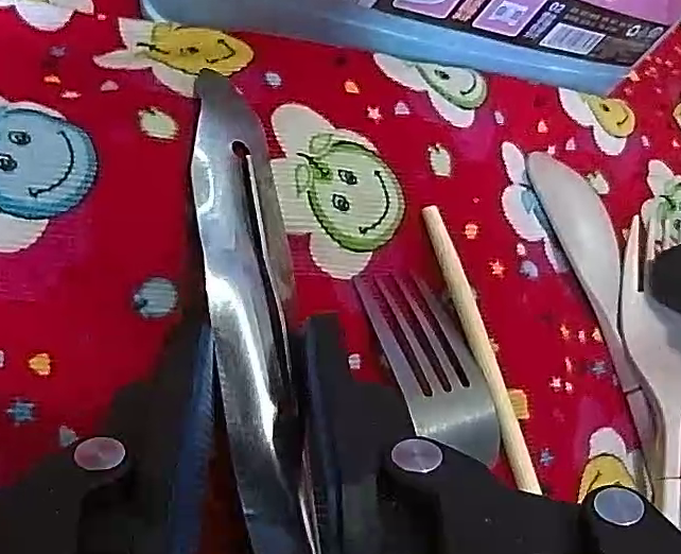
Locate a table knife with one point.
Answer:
[241,269]

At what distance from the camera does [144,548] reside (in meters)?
0.071

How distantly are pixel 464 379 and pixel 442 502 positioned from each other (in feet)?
0.234

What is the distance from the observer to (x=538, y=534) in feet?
0.249

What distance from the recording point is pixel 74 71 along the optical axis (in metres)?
0.139

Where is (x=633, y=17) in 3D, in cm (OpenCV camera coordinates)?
(10.3, -8.3, 19.6)

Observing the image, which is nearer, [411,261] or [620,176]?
[411,261]

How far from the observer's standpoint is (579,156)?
8.10 inches

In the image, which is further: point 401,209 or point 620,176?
point 620,176

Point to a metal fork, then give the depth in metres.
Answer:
(428, 366), 0.144 metres

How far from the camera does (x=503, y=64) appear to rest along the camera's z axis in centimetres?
20.1

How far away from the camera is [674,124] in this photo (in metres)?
0.240

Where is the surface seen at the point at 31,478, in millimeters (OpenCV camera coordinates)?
(-39, 28, 76)

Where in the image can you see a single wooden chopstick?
(476, 343)

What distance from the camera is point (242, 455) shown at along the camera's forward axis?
11.4 centimetres

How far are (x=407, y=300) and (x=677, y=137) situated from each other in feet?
0.519

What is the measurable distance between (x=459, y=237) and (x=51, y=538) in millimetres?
124

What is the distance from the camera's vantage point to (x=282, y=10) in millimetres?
163

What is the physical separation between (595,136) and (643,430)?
3.95 inches

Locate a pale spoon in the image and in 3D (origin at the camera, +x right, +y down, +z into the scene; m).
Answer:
(572, 223), at (0.068, -0.014, 0.185)

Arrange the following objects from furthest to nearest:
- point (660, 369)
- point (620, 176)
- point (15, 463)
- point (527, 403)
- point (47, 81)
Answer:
point (620, 176), point (660, 369), point (527, 403), point (47, 81), point (15, 463)
